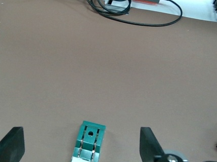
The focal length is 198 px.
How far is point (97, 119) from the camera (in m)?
0.39
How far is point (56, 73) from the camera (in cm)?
45.5
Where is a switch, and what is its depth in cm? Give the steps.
Position in the image: (87, 152)
Endpoints: (73, 152), (98, 159)
Size in the image = √((98 - 73)² + (159 - 152)²) = 26 px
True size ≈ 4.3 cm
Distance from the camera = focal length · true size / size in the image = 198 · 4.3 / 26 = 32.7 cm
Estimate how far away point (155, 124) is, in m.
0.39
